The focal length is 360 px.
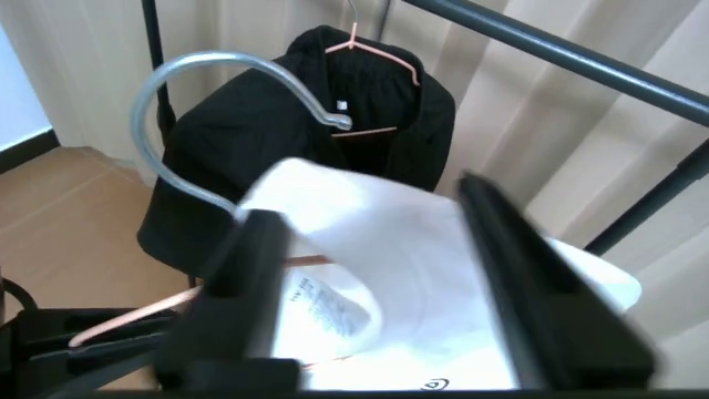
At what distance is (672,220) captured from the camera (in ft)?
2.048

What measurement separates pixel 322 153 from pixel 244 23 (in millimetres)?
487

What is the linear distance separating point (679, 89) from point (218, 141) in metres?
0.497

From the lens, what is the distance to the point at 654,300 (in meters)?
0.740

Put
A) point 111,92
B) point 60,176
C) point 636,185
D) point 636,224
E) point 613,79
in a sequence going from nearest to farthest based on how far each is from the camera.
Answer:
point 613,79 < point 636,224 < point 636,185 < point 111,92 < point 60,176

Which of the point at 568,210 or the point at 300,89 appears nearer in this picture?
the point at 300,89

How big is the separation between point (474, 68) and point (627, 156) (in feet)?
0.992

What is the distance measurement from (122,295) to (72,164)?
0.760 meters

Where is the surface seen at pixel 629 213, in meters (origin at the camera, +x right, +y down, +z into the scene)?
(0.324, 0.016, 0.415)

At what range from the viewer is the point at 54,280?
4.122 feet

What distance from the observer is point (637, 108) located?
556mm

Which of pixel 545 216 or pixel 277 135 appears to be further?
pixel 545 216

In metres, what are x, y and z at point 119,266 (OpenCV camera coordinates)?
(-0.884, 0.254, 1.365)

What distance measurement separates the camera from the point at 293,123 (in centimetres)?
47.0

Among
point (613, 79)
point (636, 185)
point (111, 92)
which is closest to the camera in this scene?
point (613, 79)

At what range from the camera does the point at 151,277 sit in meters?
1.371

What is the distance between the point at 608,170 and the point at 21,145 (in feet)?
6.754

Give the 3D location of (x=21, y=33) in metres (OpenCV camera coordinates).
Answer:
(-1.192, -0.601, 1.296)

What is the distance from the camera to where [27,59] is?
54.48 inches

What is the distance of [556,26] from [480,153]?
269 millimetres

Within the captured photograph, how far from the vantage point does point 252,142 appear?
1.572 ft

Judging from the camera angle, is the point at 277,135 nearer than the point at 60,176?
Yes

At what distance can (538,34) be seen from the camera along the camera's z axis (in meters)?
0.351
